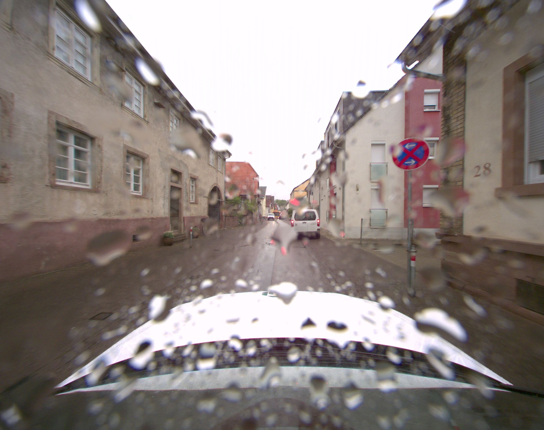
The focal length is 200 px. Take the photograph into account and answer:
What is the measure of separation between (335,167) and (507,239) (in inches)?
534

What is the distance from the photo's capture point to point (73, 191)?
17.0 ft

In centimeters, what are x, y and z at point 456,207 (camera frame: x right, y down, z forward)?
(361, -13, 407)

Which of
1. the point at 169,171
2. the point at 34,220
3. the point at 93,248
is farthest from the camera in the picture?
the point at 169,171

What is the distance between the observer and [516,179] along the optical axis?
3.16 metres

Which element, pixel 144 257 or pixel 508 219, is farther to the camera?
pixel 144 257

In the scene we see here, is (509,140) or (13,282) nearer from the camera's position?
(509,140)

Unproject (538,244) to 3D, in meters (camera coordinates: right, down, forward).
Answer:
(3.59, 0.41, 2.78)

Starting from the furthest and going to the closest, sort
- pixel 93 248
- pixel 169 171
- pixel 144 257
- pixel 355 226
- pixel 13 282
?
pixel 355 226
pixel 169 171
pixel 144 257
pixel 93 248
pixel 13 282

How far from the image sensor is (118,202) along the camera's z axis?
6555 mm

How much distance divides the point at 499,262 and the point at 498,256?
10 centimetres

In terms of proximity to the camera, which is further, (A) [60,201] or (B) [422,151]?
(A) [60,201]

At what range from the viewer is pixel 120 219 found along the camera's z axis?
6.56 metres

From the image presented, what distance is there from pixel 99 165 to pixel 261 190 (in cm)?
6184

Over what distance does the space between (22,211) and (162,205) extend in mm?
4910

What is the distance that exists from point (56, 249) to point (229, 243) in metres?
6.17

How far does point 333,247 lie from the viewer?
29.1ft

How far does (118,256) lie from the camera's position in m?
6.57

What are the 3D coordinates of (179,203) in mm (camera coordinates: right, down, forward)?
(-5208, -531, 10971)

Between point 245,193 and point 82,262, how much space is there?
79.6ft

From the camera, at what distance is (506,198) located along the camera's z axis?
128 inches

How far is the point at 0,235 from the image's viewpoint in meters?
3.78

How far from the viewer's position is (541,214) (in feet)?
9.26
